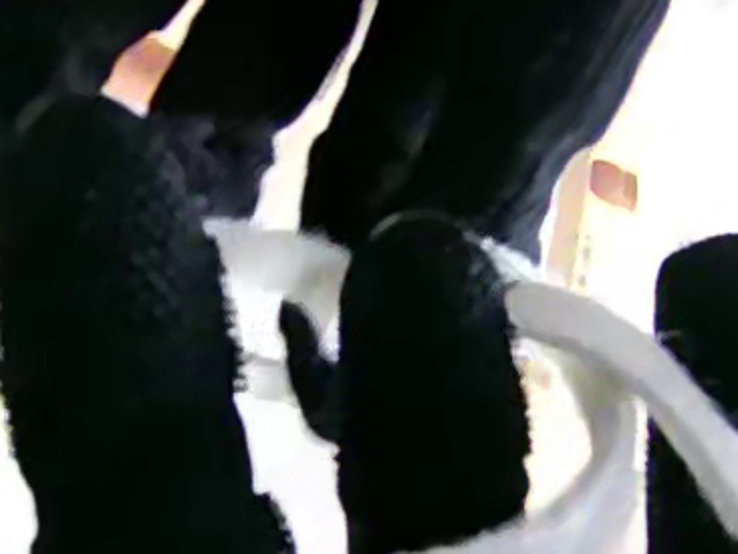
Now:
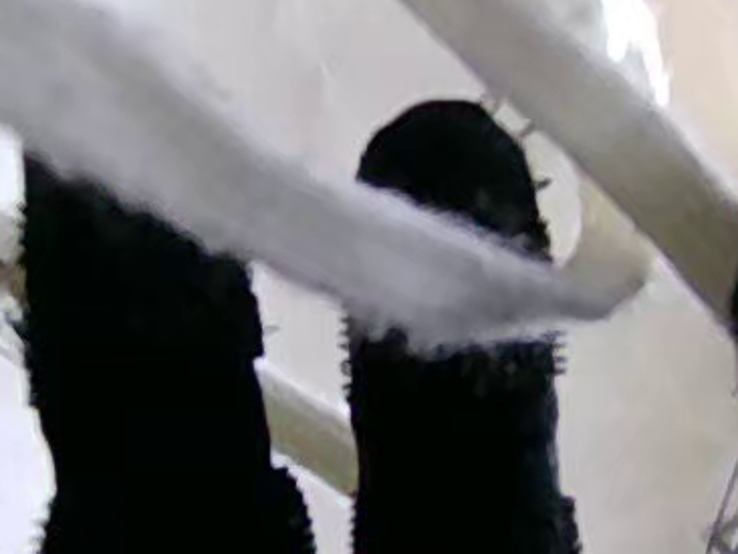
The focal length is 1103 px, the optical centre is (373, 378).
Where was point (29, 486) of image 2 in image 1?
out of view
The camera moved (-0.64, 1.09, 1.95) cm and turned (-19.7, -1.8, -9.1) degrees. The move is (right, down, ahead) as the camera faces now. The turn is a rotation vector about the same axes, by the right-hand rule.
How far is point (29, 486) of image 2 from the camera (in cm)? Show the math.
Same point in image 1: out of view, so can't triangulate
Depth by eye ≈ 48.6 cm
